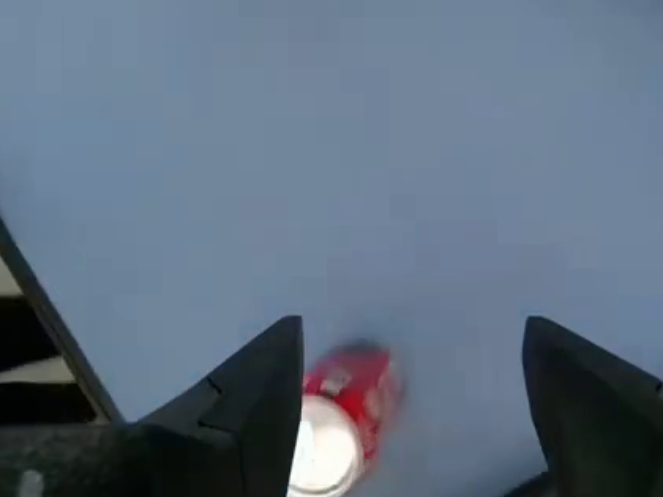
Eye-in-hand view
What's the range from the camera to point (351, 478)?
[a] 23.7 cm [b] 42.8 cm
[a] 23.7 cm
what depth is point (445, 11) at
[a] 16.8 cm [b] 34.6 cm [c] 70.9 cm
[b] 34.6 cm
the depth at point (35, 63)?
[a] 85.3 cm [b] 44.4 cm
[b] 44.4 cm
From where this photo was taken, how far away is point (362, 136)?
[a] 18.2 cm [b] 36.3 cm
[b] 36.3 cm
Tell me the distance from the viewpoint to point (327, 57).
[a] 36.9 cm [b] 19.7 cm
[a] 36.9 cm
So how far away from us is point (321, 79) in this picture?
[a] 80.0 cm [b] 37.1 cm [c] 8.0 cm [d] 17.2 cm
[b] 37.1 cm
